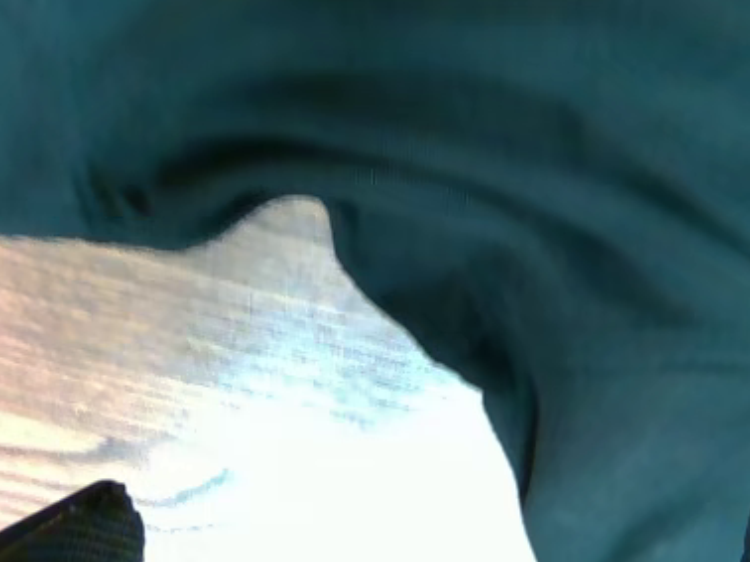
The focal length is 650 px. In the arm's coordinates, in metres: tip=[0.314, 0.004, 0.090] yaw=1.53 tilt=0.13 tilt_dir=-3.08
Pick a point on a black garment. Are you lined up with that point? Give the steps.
Black garment: at (681, 155)
Spot straight below the gripper: (444, 298)
Offset right in the image: about 0.063 m
Offset up in the image: about 0.042 m
Image right, in the arm's axes = (cos(yaw), sin(yaw)) = (cos(1.53), sin(1.53)) = (0.041, 0.999)
Image up, in the arm's axes = (-sin(yaw), cos(yaw)) = (-0.999, 0.041)
Move = offset right * image right + offset up * image up = 0.063 * (0.041, 0.999) + 0.042 * (-0.999, 0.041) = (-0.039, 0.065) m
Target = tip + move = (0.314, 0.004) + (-0.039, 0.065) = (0.275, 0.069) m
Length of the move = sqrt((-0.039)^2 + 0.065^2) = 0.076 m
Lined up (within 0.02 m)? 0.076 >= 0.02, so no
